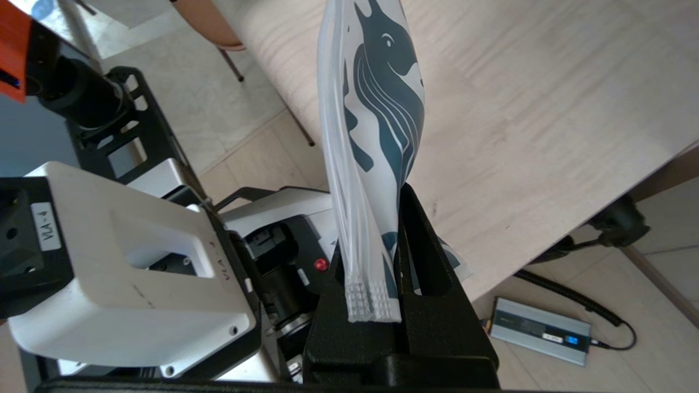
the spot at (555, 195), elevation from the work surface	0.0 in
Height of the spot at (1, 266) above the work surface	3.6 in
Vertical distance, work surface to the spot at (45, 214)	3.1 in
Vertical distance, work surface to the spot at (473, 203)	0.0 in
